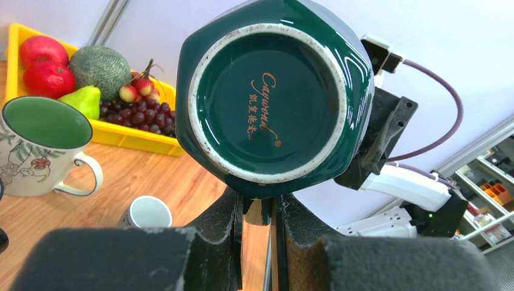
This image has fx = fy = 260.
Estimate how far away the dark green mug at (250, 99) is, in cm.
8.5
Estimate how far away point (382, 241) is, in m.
0.03
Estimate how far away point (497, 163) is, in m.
3.98
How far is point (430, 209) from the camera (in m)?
0.50
